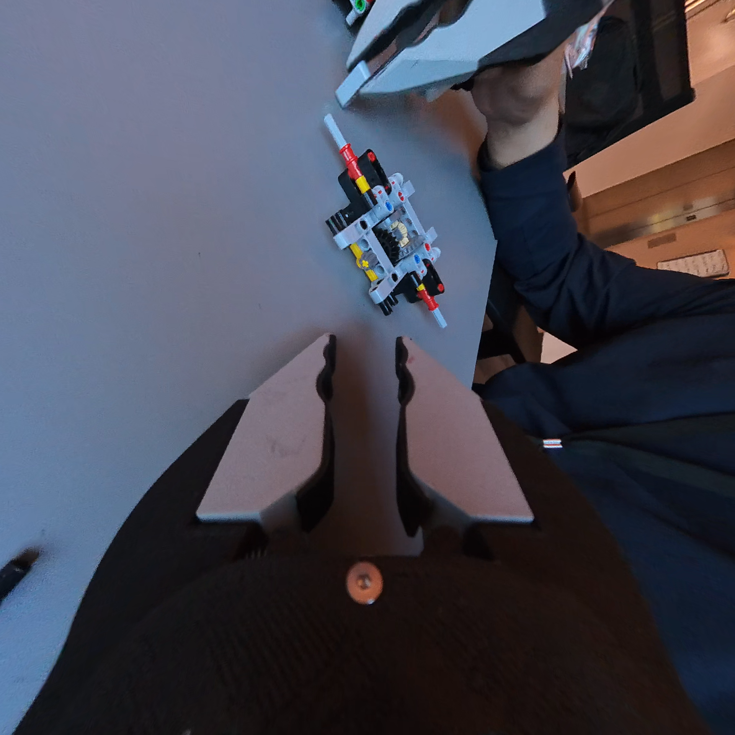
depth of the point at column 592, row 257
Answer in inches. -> ~14.7 in
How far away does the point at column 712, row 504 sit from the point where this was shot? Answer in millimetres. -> ~219 mm
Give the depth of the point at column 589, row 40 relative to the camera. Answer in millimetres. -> ~547 mm
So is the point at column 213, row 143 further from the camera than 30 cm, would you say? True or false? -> false
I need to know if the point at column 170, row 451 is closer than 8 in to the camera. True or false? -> true
